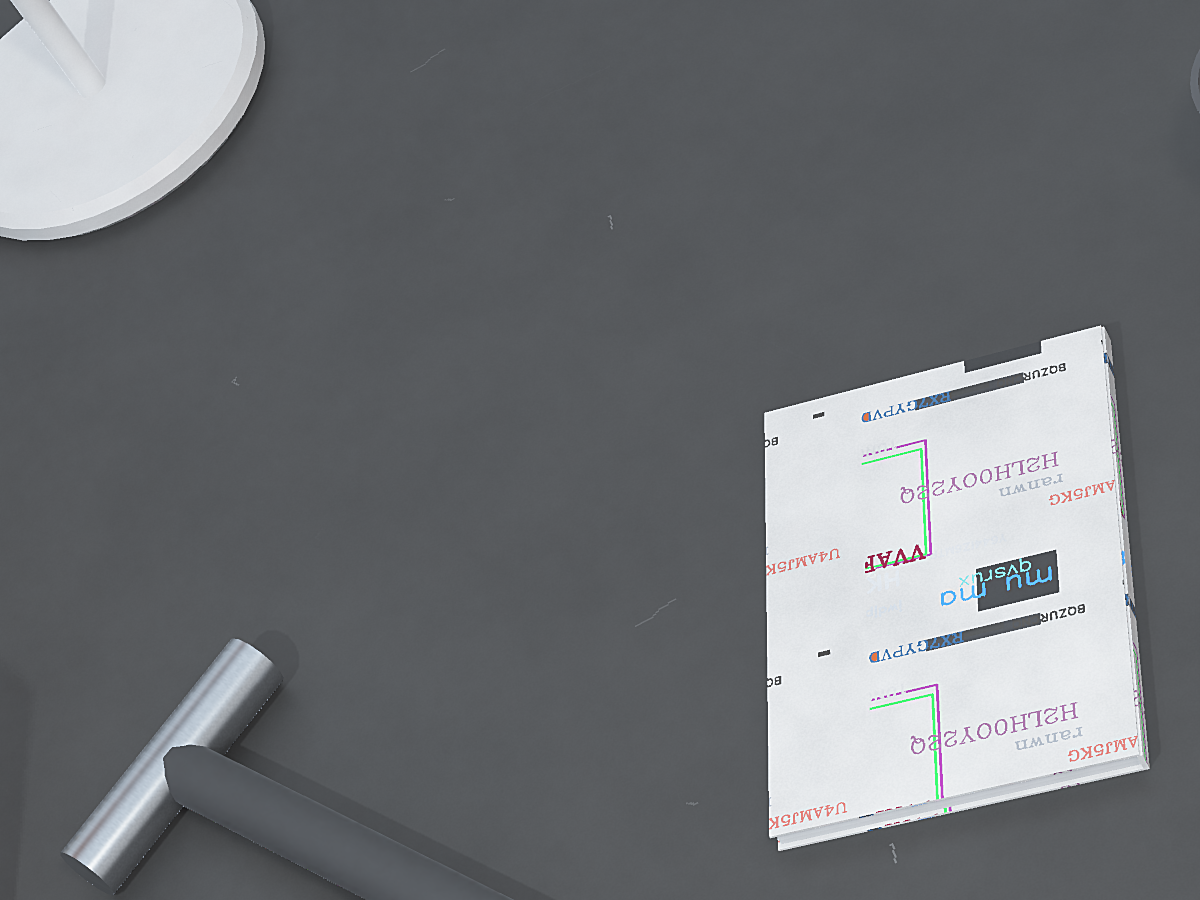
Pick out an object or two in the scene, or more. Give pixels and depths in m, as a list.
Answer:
- book [949, 592]: 1.429 m

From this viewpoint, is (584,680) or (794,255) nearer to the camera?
(584,680)

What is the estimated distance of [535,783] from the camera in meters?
1.465

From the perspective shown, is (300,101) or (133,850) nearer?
(133,850)

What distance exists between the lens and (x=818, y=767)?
4.600ft

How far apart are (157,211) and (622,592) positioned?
378mm

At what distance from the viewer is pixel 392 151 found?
5.682ft

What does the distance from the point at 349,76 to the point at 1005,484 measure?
462 millimetres

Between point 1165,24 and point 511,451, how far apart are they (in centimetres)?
32.2

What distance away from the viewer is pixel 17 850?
155.2 centimetres

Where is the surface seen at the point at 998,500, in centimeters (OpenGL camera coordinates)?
(15.0, -1.9, -144.7)

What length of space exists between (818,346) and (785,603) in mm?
137

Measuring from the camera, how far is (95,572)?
163.7cm

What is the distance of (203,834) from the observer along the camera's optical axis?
1517 mm

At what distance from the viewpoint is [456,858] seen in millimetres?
1457

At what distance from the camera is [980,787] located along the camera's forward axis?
1367 mm

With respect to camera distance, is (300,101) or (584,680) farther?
(300,101)

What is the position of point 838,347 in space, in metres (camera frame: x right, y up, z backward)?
(0.096, 0.041, -1.544)
